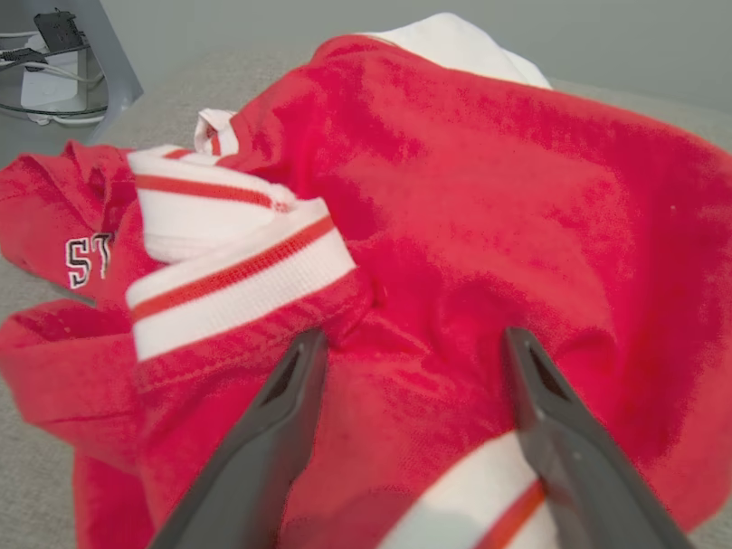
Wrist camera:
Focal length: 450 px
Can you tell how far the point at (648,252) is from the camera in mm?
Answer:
114mm, roughly.
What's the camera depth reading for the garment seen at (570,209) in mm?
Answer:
Around 125mm.
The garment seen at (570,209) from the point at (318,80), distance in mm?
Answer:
I get 105mm.
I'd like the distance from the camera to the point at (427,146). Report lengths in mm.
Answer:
The point at (427,146) sits about 143mm away.
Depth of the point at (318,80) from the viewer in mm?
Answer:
That's 171mm.
